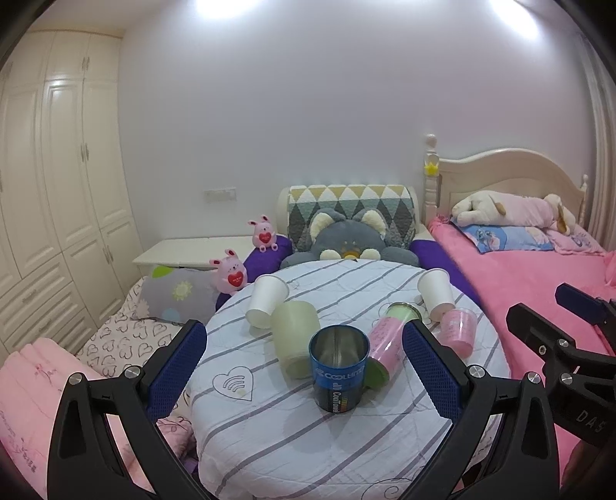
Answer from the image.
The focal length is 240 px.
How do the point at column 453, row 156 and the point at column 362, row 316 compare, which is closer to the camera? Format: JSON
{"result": "point at column 362, row 316"}

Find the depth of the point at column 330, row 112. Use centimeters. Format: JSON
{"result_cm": 111.9}

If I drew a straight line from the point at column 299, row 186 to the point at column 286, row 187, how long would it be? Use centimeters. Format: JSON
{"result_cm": 9.2}

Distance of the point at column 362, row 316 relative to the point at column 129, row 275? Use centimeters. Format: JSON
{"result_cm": 198.3}

